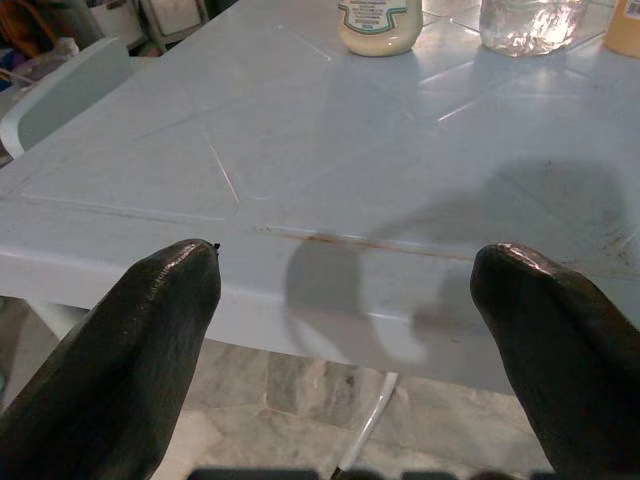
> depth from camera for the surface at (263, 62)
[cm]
35
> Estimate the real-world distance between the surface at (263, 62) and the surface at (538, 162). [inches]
10
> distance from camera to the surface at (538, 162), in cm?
20
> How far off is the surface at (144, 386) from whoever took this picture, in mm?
63
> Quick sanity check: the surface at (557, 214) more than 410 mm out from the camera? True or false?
false
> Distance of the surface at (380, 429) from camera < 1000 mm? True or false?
true
